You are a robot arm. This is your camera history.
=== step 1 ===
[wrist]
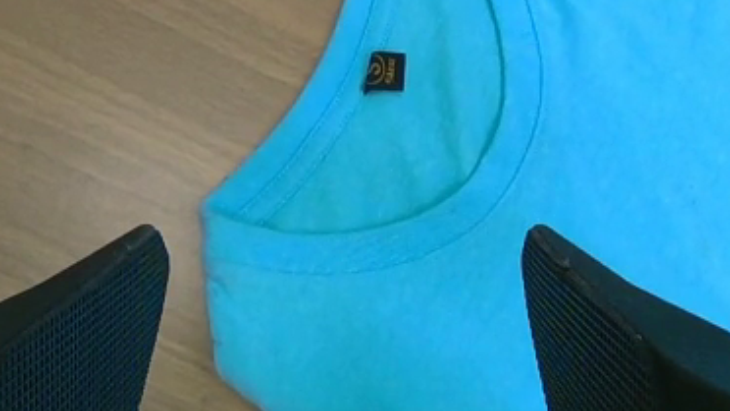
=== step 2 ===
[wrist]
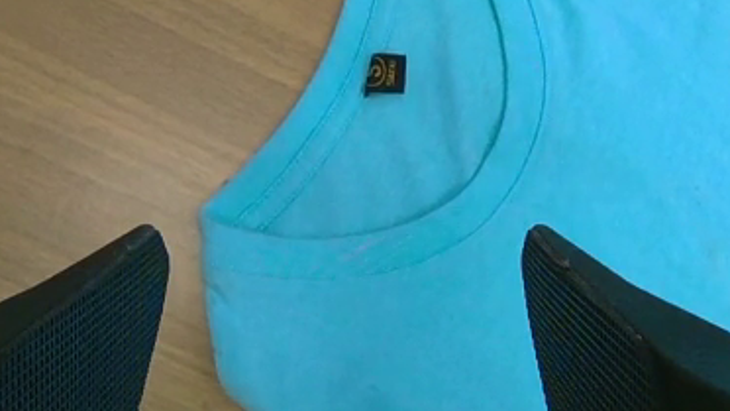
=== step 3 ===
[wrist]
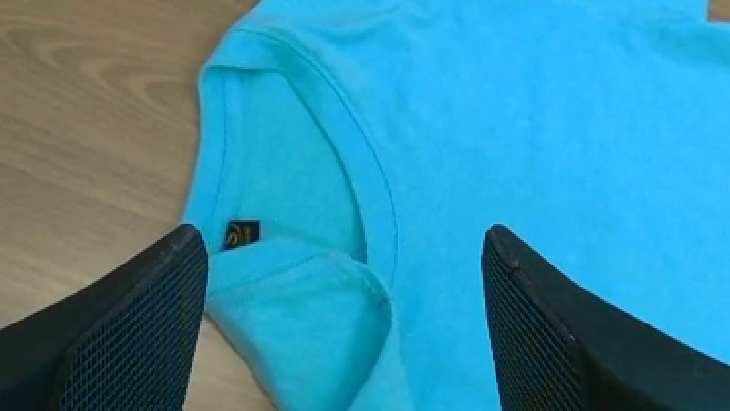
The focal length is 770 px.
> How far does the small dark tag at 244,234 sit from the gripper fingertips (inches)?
7.9 inches
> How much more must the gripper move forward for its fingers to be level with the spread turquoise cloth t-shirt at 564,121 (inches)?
7.4 inches
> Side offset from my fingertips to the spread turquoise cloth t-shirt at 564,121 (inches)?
4.2 inches to the right
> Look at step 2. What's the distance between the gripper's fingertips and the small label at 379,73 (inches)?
6.9 inches
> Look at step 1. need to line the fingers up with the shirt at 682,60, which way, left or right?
Right
